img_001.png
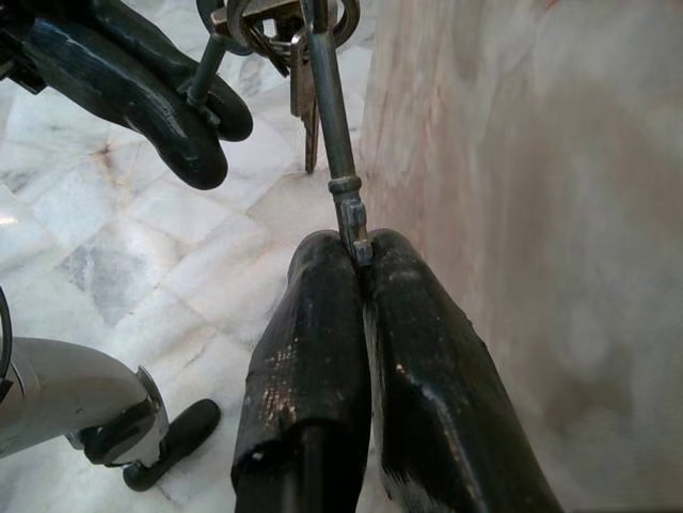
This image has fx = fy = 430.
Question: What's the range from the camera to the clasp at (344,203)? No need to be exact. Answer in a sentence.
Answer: The clasp at (344,203) sits 3 inches from the camera.

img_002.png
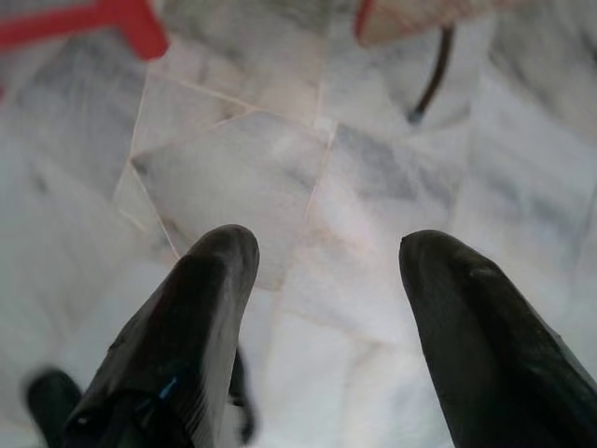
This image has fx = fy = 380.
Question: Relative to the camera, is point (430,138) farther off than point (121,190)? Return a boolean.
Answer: True

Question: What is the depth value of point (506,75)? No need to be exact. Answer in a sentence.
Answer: The depth of point (506,75) is 32 inches.

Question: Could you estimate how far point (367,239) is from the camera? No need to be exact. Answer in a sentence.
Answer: The estimated depth of point (367,239) from the camera is 27 inches.

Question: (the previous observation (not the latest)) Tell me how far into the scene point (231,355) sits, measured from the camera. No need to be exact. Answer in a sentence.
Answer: Measured from the camera, point (231,355) is 35 inches away.

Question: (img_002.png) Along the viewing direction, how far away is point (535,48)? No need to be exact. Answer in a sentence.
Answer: Point (535,48) has a depth from the camera of 33 inches.

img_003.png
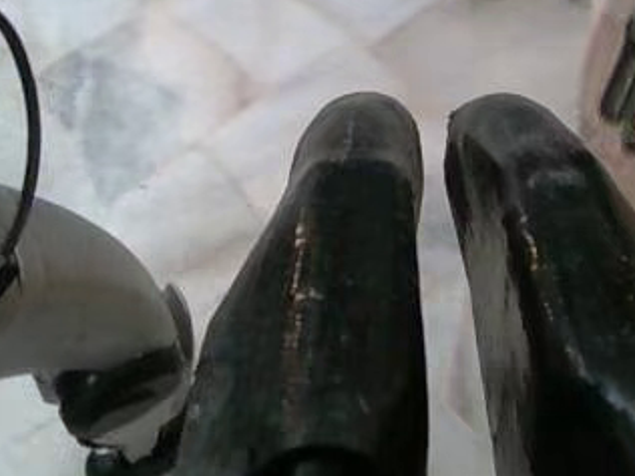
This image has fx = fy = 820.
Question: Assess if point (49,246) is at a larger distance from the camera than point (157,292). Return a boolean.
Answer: False

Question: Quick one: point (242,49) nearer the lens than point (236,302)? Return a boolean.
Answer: False

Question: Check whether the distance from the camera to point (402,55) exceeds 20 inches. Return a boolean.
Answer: True

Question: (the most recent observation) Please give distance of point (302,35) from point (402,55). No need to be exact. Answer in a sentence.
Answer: The direct distance between point (302,35) and point (402,55) works out to 6 inches.

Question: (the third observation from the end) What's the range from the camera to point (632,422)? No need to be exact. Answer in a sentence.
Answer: The image puts point (632,422) at a depth of 4 inches.

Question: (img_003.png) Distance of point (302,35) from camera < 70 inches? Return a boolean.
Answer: True

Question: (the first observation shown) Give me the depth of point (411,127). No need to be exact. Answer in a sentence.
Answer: Relative to the camera, point (411,127) sits at a depth of 13 inches.

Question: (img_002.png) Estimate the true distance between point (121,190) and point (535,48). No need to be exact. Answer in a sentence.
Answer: A straight line from point (121,190) to point (535,48) would be 36 inches long.

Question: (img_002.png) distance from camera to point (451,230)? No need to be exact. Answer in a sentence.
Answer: Point (451,230) has a depth from the camera of 29 inches.

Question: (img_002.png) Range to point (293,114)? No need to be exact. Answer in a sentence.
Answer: The camera is separated from point (293,114) by 28 inches.

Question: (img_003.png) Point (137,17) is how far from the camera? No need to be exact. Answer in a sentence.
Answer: From the look of it, point (137,17) is 47 inches from the camera.

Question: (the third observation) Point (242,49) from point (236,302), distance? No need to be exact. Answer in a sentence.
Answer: The Euclidean distance from point (242,49) to point (236,302) measures 44 inches.

